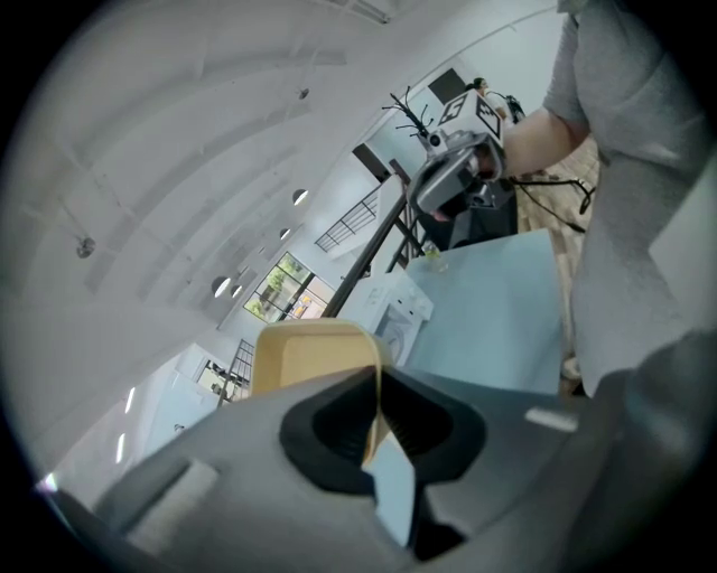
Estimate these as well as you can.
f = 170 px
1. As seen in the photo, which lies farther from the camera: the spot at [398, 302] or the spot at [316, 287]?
The spot at [316, 287].
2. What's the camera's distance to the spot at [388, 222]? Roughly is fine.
120 centimetres.
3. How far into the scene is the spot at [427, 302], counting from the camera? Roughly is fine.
69 centimetres.
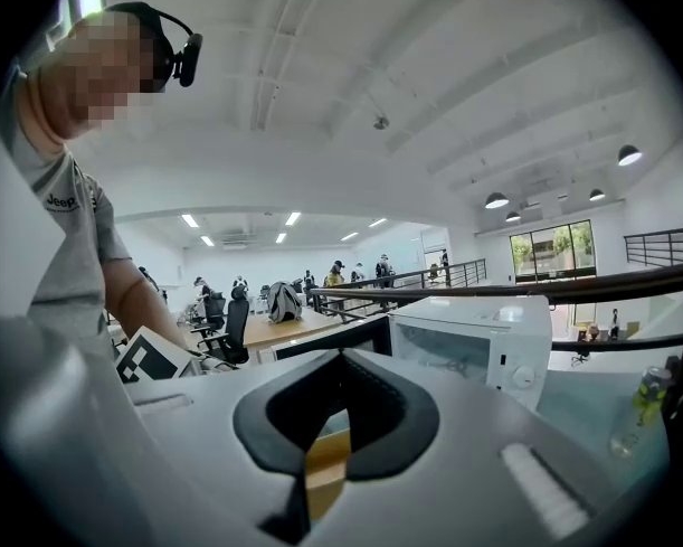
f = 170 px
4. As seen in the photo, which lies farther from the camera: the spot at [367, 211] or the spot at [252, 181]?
The spot at [367, 211].
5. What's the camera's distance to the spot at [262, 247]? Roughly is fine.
471 centimetres.
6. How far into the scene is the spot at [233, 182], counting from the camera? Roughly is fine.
186 centimetres.
